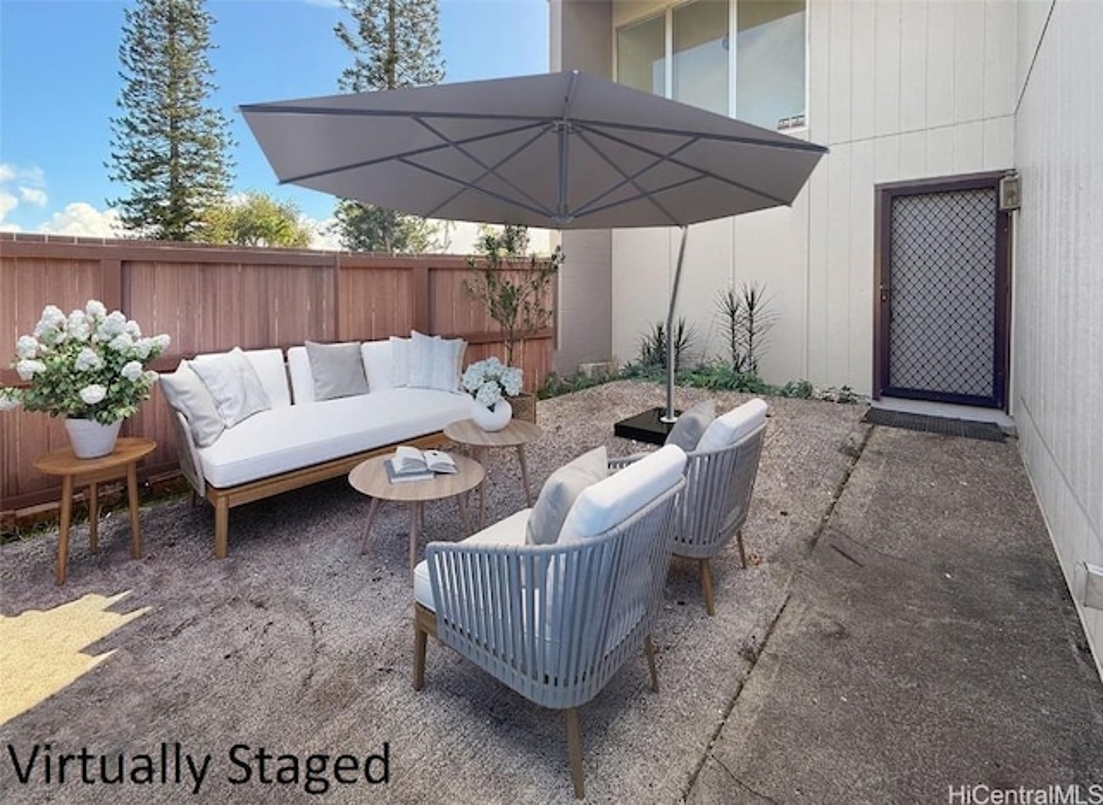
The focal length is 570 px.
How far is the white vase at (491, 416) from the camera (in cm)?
408.2
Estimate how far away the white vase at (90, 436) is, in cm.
318.6
